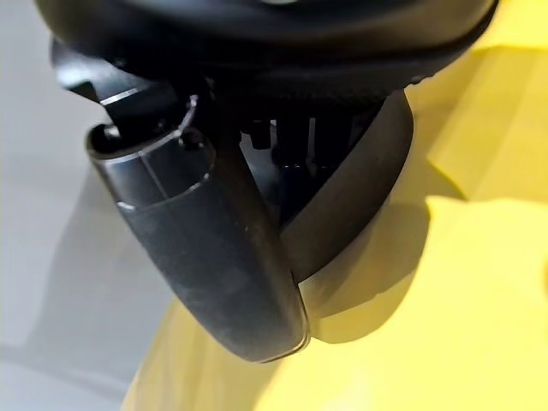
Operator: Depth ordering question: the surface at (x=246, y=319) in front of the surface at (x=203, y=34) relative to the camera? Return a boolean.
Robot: false
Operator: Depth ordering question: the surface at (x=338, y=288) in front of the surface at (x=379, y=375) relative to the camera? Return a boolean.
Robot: false
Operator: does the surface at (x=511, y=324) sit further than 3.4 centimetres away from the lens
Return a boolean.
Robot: true
